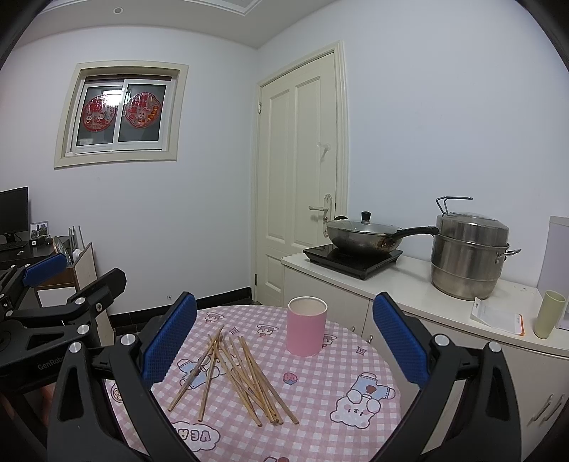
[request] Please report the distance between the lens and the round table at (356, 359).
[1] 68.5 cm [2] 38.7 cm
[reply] 2
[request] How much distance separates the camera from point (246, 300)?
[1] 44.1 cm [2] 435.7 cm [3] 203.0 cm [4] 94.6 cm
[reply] 3
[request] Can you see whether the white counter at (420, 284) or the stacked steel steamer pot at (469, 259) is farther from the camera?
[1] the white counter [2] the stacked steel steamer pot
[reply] 1
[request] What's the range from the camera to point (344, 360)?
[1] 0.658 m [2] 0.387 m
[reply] 2
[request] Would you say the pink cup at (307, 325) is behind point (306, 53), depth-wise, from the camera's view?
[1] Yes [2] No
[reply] 2
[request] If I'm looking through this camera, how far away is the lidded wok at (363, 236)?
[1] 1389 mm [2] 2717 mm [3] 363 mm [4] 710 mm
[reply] 4
